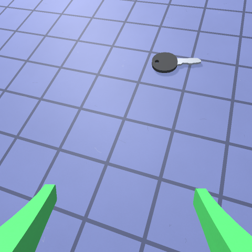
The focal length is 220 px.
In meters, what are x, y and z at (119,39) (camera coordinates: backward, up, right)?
(-0.239, 0.094, -0.007)

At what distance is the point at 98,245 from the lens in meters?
0.141

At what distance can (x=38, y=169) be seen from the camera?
17.1cm

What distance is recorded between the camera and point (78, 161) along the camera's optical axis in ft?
0.563

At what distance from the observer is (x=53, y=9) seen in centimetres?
28.0

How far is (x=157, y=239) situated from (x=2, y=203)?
11.2 cm

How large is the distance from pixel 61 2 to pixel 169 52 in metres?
0.169

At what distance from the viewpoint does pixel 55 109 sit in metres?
0.199

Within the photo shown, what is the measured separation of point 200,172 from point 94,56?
0.505 feet

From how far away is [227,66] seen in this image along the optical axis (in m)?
0.205

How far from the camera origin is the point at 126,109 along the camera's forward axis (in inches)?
7.57

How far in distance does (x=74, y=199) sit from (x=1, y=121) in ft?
0.337

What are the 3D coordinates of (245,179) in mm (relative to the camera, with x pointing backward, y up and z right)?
(-153, -37, 83)

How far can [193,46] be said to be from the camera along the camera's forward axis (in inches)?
8.79

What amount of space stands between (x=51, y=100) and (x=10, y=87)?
0.160 feet

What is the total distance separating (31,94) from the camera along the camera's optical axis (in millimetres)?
211

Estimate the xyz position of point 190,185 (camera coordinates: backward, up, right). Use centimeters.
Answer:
(-15.4, -4.2, 4.5)
